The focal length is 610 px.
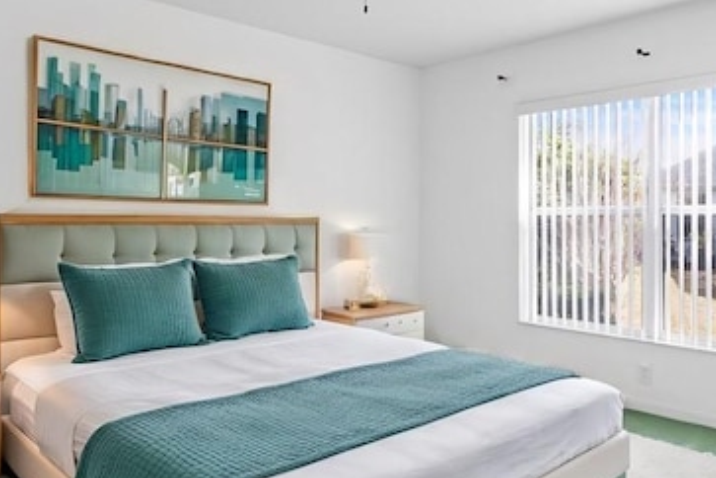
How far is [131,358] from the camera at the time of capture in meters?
3.14

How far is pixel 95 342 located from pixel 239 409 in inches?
44.2

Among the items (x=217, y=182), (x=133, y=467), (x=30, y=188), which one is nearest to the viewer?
(x=133, y=467)

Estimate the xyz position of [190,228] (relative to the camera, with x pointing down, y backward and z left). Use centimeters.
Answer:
(-7, -397, 105)

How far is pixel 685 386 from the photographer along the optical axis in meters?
3.85

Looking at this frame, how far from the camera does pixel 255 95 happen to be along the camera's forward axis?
4379 mm

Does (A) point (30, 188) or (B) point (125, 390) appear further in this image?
(A) point (30, 188)

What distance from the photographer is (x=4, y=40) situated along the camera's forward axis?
340 centimetres

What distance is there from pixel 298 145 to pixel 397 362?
2.19 m

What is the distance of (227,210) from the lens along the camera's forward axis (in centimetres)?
429

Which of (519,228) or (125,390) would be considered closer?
(125,390)

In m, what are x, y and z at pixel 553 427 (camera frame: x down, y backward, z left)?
(0.75, -2.41, -0.78)

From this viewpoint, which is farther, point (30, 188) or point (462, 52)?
point (462, 52)

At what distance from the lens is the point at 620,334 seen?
421 centimetres

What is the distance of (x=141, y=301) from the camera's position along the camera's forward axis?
10.7 feet

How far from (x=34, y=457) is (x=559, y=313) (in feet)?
11.5

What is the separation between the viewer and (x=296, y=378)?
2835 millimetres

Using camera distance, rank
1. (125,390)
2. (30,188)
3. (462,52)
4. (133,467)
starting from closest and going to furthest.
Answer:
1. (133,467)
2. (125,390)
3. (30,188)
4. (462,52)

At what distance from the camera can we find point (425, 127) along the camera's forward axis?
5540mm

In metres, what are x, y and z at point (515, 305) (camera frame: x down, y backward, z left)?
(0.53, -4.84, -1.27)

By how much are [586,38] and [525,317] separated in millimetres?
2155

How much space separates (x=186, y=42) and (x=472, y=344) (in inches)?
127

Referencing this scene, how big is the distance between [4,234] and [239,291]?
48.4 inches
